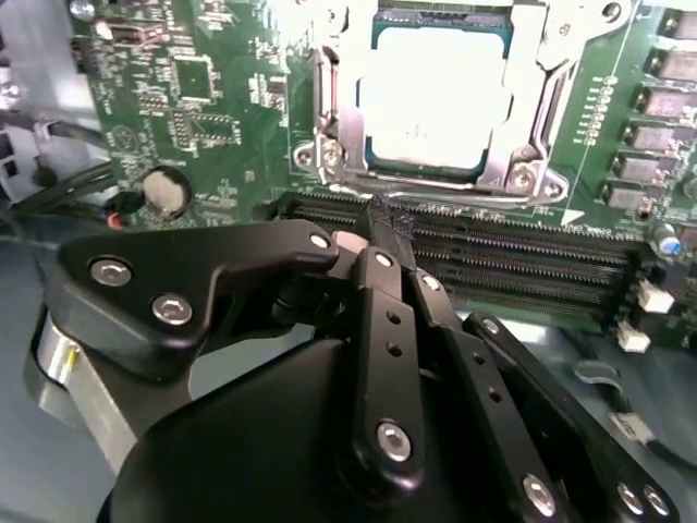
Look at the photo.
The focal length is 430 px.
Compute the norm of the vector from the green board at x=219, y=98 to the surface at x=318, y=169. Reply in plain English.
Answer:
Estimated: 0.047 meters.
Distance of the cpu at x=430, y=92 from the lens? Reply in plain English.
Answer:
Estimated at 0.140 meters.
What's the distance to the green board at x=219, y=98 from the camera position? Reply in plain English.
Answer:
Its depth is about 0.168 meters.
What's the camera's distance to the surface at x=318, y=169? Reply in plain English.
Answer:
I'd say 0.171 meters.
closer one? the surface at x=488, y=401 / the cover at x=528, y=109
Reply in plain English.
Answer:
Closer: the surface at x=488, y=401
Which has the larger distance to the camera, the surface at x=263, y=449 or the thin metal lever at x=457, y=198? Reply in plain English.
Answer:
It would be the thin metal lever at x=457, y=198.
